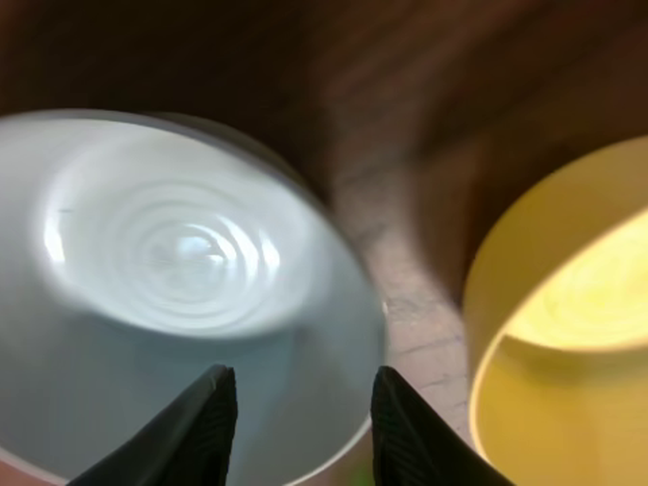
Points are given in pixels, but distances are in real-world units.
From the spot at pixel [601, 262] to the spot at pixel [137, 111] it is 14.7 centimeters.
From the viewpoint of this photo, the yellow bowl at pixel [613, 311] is 15.2 centimeters away.
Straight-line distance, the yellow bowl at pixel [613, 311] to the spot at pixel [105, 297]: 17.4 centimeters.
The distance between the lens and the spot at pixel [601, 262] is 14.2 centimeters.
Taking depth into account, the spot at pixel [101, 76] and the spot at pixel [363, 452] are 17.6 centimeters apart.
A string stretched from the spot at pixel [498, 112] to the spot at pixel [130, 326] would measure 13.8 centimeters.
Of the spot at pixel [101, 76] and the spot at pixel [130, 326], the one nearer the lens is the spot at pixel [101, 76].
